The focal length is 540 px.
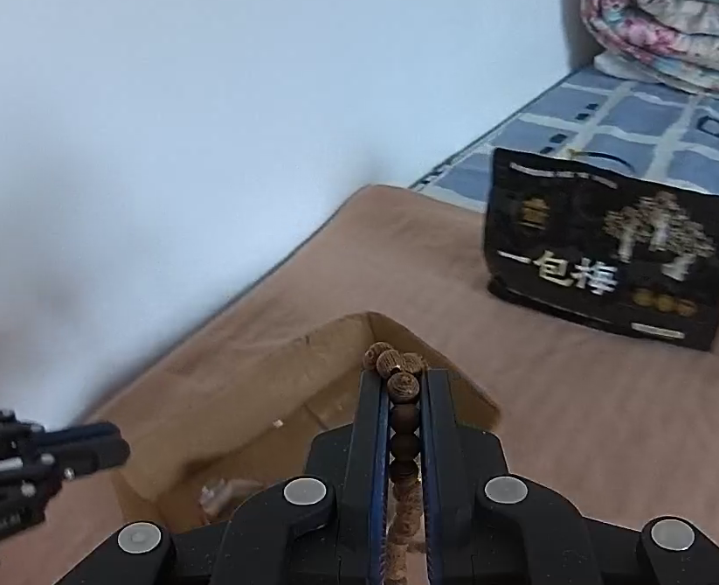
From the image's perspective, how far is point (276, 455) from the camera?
42.4 cm

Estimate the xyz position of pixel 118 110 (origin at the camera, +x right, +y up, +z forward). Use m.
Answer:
(-0.221, 0.158, 0.431)

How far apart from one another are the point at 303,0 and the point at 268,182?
20.7cm

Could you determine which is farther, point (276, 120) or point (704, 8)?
point (704, 8)

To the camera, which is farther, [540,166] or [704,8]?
[704,8]

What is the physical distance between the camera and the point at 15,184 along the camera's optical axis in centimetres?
38.5

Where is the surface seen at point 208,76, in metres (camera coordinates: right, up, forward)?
(-0.152, 0.208, 0.483)

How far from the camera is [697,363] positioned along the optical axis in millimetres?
403

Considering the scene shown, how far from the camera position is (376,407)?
0.106 metres

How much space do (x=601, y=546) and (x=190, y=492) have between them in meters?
0.401

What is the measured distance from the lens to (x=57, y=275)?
44.4cm

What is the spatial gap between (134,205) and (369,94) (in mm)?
330

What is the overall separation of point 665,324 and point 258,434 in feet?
1.186

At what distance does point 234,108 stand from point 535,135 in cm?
51.6

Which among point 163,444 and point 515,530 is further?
point 163,444

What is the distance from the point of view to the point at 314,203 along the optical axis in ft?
2.128

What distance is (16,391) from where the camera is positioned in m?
0.443

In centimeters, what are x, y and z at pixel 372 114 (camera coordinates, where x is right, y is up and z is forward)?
(1.5, 22.8, 66.5)

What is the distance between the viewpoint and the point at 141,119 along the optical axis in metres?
0.452

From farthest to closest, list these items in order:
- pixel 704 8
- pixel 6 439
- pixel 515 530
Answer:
pixel 704 8, pixel 6 439, pixel 515 530

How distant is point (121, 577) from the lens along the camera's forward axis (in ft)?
0.199

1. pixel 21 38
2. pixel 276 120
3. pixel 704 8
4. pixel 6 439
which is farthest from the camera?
pixel 704 8

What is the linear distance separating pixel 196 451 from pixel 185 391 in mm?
98
